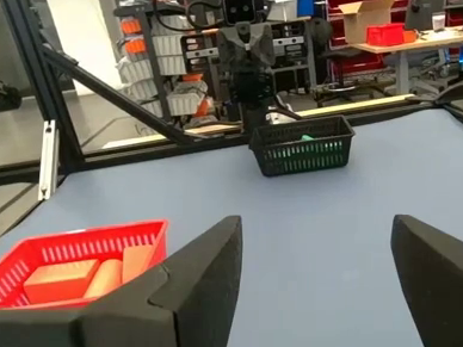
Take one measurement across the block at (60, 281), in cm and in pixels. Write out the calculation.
Real size ≈ 6.3 cm
Opposite edges: (24, 287), (92, 277)
Size in pixels = √((92 - 24)² + (287 - 277)²) = 69 px
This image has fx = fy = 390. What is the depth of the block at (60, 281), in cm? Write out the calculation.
Distance = focal length · real size / size in pixels = 390 · 6.3 / 69 = 35.6 cm
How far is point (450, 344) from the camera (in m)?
0.077
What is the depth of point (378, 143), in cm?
61.9
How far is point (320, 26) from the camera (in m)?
3.703
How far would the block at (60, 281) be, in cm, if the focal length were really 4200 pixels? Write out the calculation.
Distance = focal length · real size / size in pixels = 4200 · 6.3 / 69 = 383.5 cm
